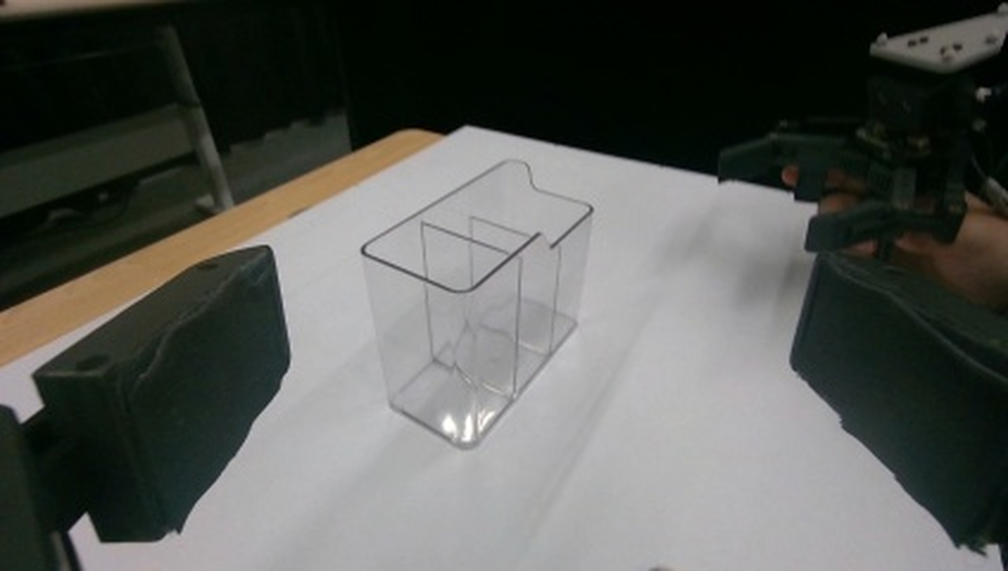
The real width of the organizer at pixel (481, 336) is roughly 145 mm.
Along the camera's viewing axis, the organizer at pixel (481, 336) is 226 mm out.
